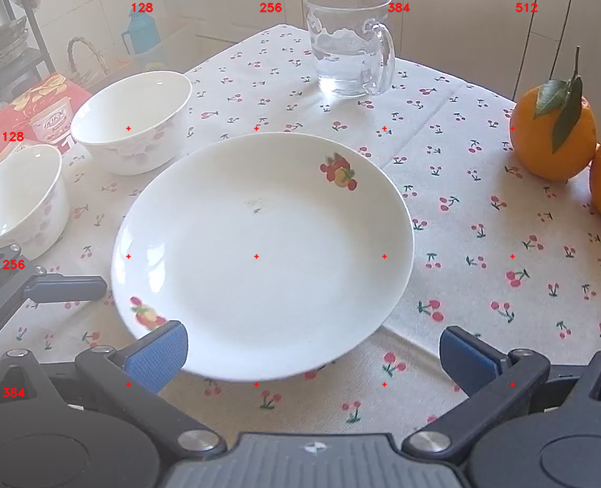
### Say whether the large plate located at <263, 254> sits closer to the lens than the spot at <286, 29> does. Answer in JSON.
{"answer": true}

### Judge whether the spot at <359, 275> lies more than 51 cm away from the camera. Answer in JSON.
{"answer": false}

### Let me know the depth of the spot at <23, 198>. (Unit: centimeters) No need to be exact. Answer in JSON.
{"answer_cm": 29}

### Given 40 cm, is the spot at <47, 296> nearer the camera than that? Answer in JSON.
{"answer": true}

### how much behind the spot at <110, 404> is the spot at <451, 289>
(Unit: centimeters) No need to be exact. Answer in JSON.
{"answer_cm": 16}

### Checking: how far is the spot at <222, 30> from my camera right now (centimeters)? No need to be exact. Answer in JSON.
{"answer_cm": 147}

